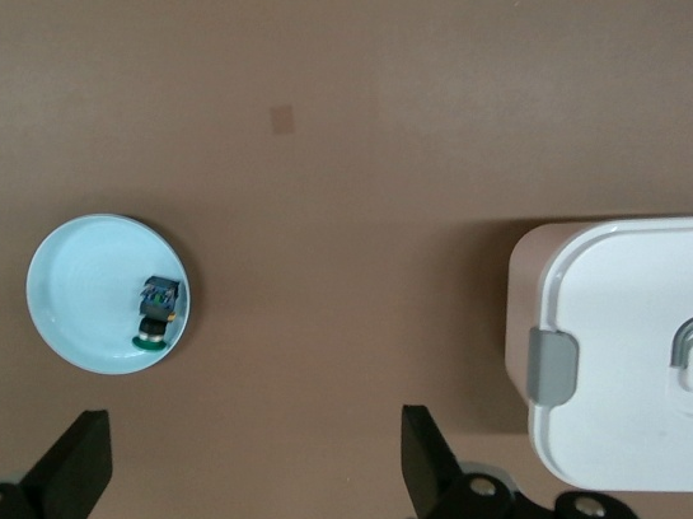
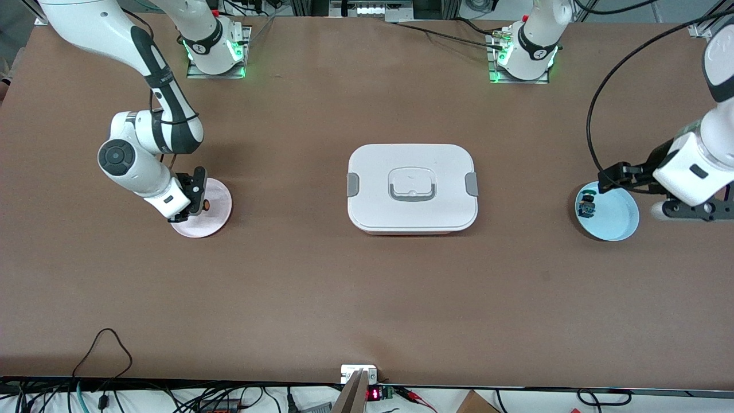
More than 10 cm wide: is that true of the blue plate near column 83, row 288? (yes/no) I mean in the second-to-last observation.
Yes

